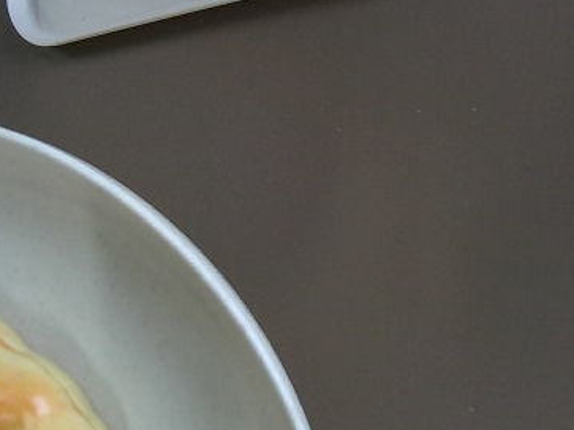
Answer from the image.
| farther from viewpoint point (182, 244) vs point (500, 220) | Point (500, 220). |
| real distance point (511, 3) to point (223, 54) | 0.155 metres. |
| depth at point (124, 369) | 0.193 metres. |
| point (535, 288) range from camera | 0.341 metres. |
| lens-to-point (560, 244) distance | 0.335 metres. |
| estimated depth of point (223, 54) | 0.406 metres. |
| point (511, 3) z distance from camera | 0.338 metres. |
